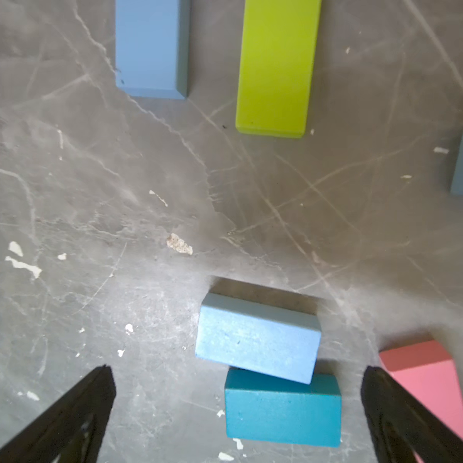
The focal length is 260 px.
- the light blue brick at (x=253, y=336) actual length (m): 0.060
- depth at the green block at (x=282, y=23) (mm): 107
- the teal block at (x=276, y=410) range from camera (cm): 13.6
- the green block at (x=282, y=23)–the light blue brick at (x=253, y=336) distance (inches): 5.2
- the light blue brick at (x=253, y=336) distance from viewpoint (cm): 13.1
